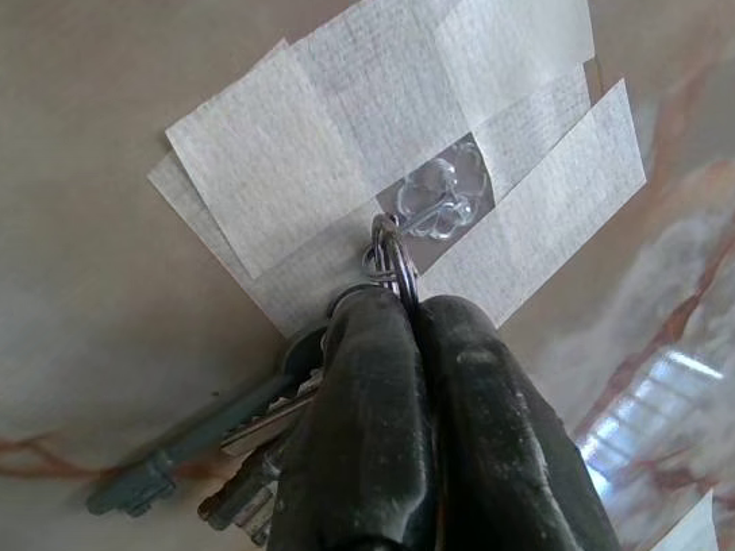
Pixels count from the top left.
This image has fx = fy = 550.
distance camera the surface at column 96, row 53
7.9 centimetres
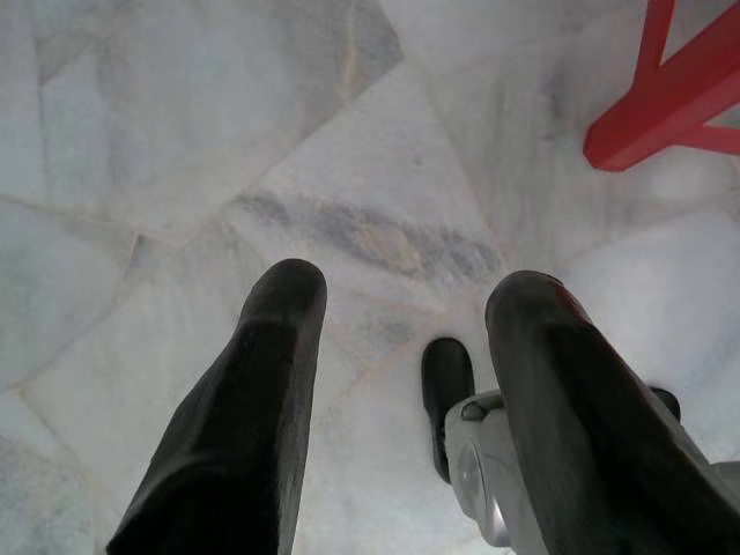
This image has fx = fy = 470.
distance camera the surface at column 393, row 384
66.7 centimetres
